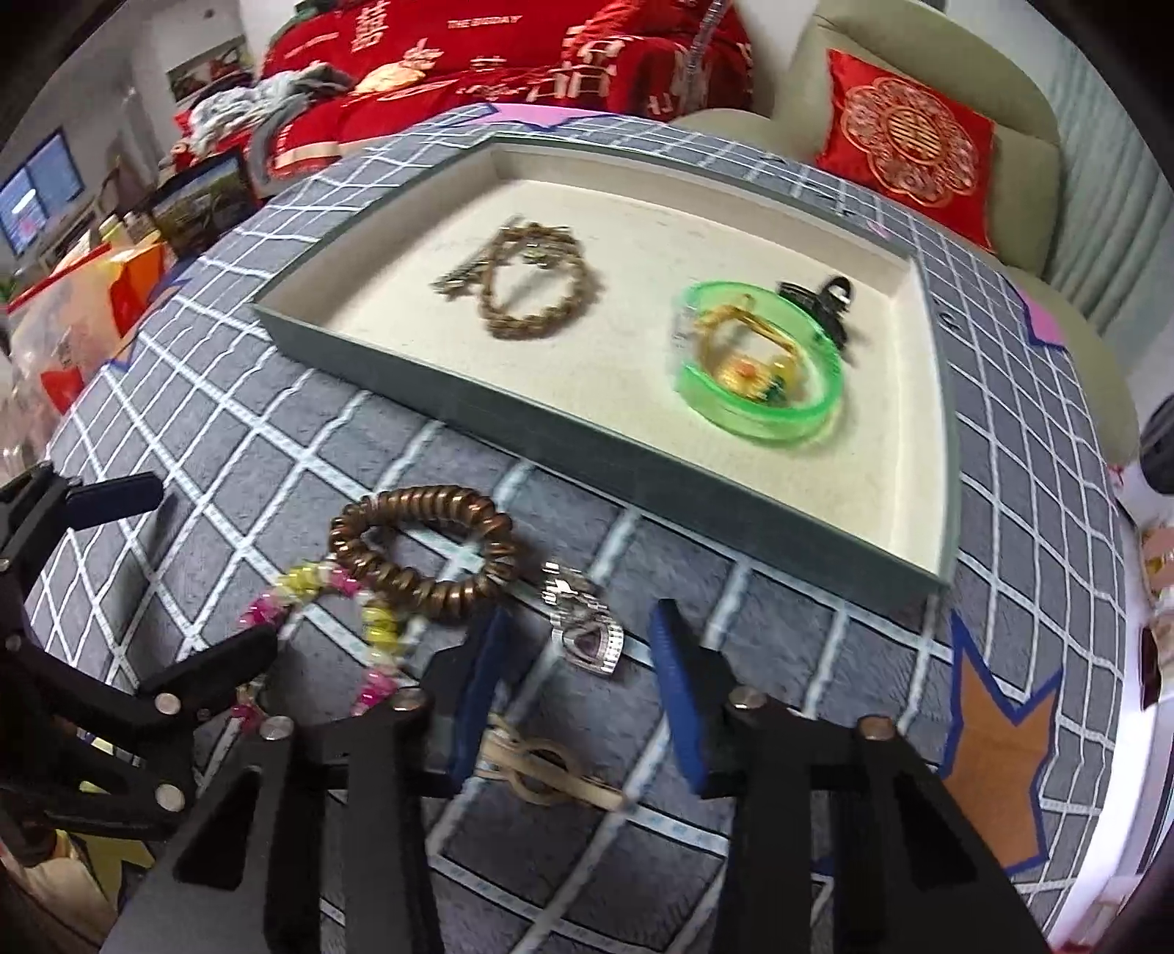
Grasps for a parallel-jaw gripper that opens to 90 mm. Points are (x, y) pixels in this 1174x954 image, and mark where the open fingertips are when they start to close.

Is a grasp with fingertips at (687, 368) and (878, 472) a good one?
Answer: No

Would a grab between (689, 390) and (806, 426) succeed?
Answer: No

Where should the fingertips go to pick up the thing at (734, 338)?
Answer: [[652, 321], [848, 413]]

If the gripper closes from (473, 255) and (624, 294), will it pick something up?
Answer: Yes

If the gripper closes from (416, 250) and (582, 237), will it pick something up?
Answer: No

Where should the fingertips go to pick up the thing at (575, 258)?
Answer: [[464, 281], [610, 277]]

